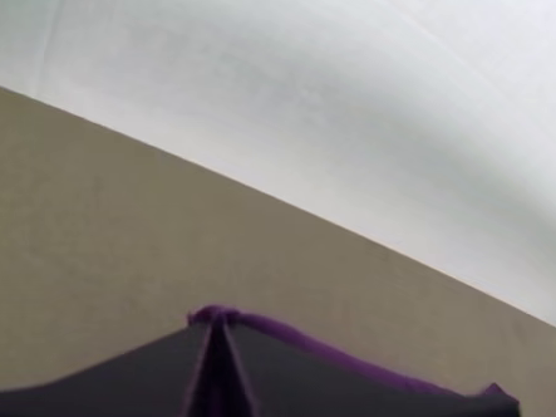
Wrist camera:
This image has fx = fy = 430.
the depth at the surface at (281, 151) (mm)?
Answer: 440 millimeters
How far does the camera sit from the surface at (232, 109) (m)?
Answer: 0.399 meters
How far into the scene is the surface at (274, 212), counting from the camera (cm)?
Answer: 40.9 centimeters
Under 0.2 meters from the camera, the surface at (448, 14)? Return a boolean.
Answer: False
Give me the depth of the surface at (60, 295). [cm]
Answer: 25.1 centimeters
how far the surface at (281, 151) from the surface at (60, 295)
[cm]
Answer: 26.4 centimeters
